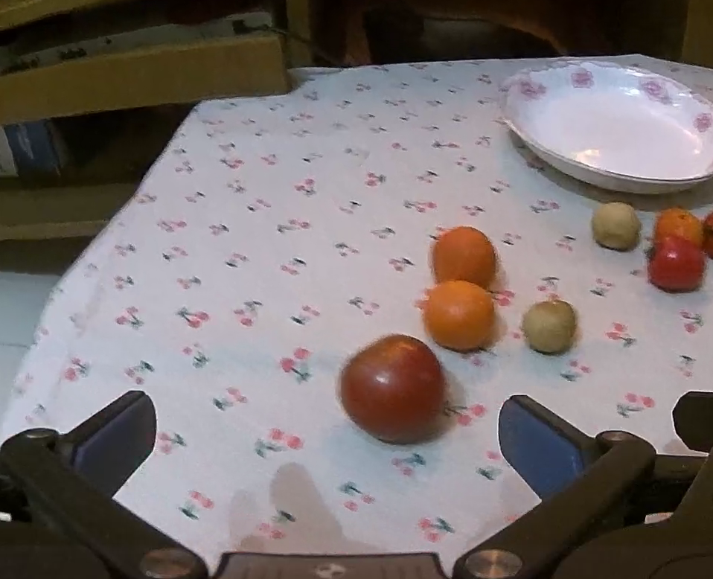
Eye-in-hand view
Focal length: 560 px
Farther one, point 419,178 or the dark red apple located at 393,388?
Point 419,178.
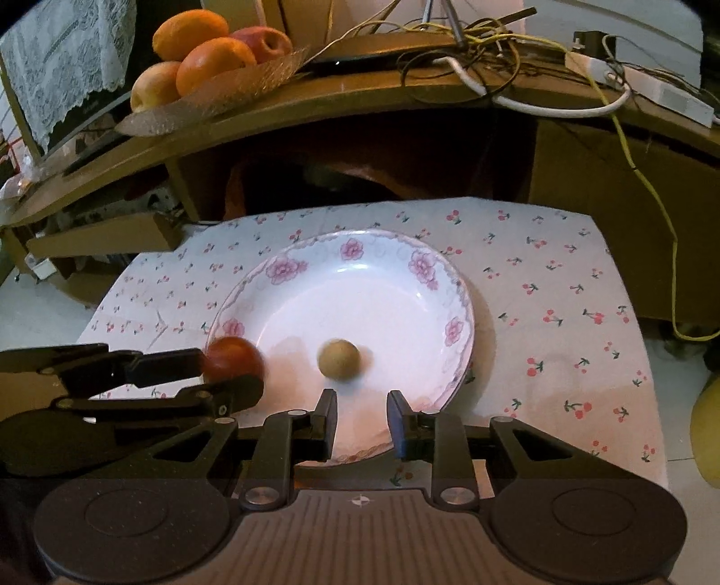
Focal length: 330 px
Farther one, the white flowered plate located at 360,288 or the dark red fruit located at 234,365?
The white flowered plate.
